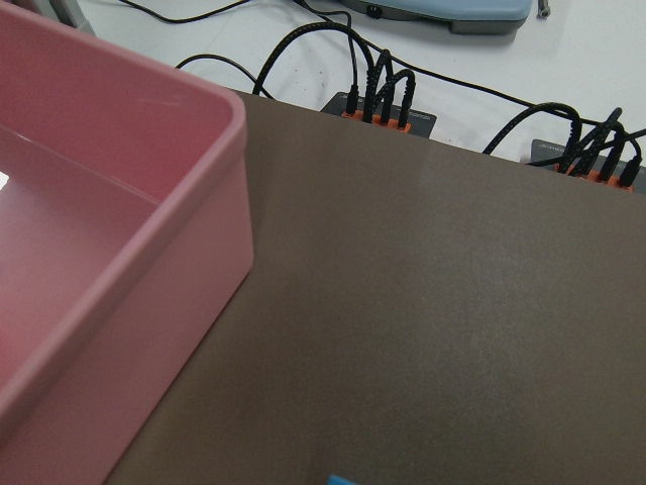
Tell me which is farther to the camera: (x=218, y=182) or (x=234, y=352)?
(x=234, y=352)

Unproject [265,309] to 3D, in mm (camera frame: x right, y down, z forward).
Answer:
(-28, 33, 227)

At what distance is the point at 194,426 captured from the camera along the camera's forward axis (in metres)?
0.200

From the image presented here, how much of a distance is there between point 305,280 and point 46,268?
13.2 cm

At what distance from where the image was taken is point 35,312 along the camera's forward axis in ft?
0.741

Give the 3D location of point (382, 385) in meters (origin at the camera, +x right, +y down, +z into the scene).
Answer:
(0.026, 0.065, 0.209)

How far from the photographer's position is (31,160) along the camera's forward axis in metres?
0.273

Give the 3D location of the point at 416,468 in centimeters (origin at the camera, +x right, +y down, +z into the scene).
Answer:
(3.8, 9.4, 19.2)

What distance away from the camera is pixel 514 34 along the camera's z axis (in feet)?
1.600

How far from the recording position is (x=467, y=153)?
0.902ft

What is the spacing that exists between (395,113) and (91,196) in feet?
0.819

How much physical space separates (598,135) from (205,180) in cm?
28.6

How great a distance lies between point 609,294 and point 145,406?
22.1 cm

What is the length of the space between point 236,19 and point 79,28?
9.78 inches

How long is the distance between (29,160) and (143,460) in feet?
0.614

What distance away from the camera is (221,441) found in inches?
7.76

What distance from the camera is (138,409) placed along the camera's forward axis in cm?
18.7

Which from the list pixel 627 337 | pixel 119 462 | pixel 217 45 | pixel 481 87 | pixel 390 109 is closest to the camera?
pixel 119 462

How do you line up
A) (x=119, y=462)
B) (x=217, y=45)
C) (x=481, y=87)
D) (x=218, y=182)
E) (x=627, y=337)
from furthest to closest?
(x=217, y=45)
(x=481, y=87)
(x=627, y=337)
(x=119, y=462)
(x=218, y=182)

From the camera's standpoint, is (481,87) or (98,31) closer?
(481,87)

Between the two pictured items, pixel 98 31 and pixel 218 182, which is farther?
pixel 98 31

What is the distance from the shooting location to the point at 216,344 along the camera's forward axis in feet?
0.717

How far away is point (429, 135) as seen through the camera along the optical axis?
1.257 feet
